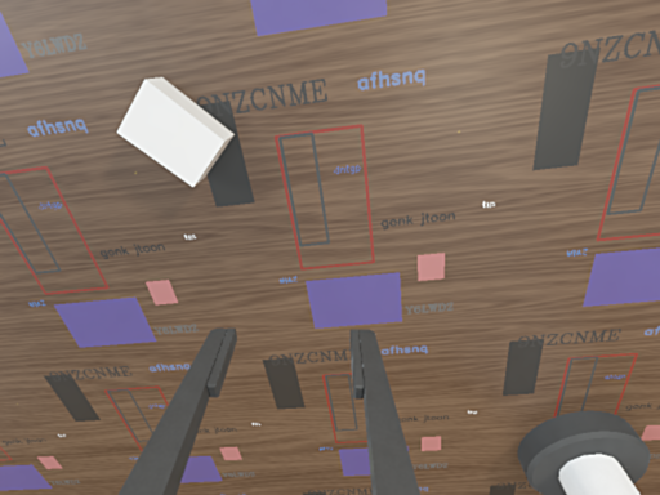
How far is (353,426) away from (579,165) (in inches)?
9.54

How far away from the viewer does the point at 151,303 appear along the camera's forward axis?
9.38 inches

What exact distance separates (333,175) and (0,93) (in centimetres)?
17.2

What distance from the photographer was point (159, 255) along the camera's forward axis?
220 mm

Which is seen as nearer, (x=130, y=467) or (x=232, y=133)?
(x=232, y=133)

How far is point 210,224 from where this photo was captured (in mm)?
209

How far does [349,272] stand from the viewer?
222mm

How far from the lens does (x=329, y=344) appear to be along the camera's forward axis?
0.25 meters

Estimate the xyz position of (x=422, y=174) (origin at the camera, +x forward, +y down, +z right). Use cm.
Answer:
(19.1, -3.9, 4.9)

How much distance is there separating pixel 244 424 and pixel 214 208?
7.55 inches

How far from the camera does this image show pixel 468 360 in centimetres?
25.3

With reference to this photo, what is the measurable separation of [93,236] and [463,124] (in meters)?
0.22

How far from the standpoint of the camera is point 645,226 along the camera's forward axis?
0.20m

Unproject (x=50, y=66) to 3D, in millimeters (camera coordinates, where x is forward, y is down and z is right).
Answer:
(172, -88, -135)

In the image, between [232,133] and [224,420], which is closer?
[232,133]

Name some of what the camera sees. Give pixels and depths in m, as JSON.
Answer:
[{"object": "block", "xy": [174, 130], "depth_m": 0.168}]

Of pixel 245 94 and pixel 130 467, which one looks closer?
pixel 245 94

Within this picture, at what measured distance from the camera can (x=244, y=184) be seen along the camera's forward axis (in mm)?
197
